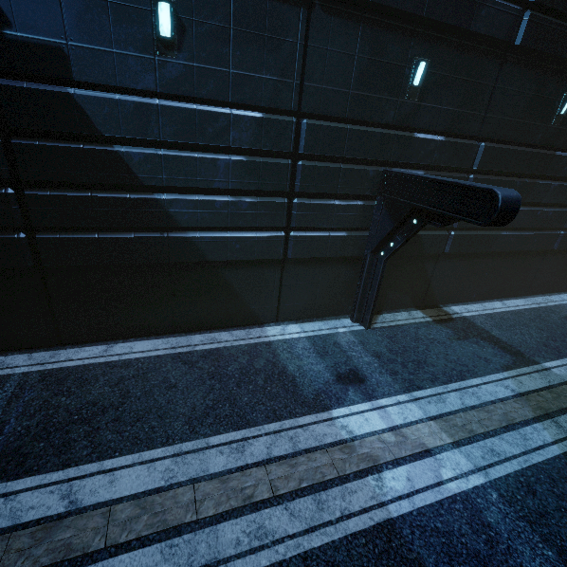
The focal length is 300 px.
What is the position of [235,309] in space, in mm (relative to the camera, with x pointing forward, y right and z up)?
(9180, -1462, -793)

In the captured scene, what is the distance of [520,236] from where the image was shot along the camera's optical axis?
466 inches

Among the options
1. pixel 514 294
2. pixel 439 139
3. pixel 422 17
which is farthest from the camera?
pixel 514 294

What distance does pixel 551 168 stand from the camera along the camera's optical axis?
10.8 metres

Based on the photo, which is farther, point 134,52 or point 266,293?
point 266,293

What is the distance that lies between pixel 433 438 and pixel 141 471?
18.9ft

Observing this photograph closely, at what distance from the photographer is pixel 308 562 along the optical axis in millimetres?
4326

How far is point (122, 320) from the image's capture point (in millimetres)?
8123

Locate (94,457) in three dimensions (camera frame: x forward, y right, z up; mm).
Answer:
(5342, -3371, -3097)

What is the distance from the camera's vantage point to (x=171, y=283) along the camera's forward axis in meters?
8.14

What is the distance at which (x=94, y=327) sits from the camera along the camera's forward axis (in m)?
7.95

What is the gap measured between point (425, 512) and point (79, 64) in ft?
33.3

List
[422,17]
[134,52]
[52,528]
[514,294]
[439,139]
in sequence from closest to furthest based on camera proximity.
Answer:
[52,528] → [134,52] → [422,17] → [439,139] → [514,294]

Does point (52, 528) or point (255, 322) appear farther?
point (255, 322)

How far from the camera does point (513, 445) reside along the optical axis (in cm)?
653

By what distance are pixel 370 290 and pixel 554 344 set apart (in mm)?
6696

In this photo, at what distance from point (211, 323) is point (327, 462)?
16.4 feet

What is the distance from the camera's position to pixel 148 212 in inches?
276

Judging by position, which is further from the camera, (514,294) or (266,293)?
(514,294)

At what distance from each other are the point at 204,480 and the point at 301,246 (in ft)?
19.7

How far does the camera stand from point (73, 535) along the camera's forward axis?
4293mm

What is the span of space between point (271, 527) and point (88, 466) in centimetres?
329

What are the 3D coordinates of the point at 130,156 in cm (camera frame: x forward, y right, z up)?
(643, -328, 270)
